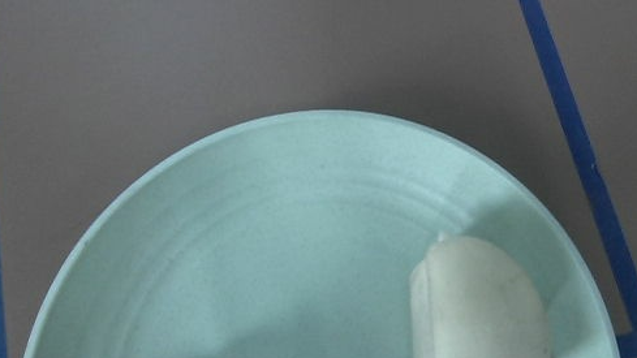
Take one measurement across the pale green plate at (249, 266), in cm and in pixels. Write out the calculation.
Physical size ≈ 18.9 cm
Edges: (43, 305), (602, 305)
Size in the image = 602 - 43 = 559 px
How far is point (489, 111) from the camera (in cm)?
26.0
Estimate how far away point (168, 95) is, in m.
0.250
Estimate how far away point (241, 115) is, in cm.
25.0
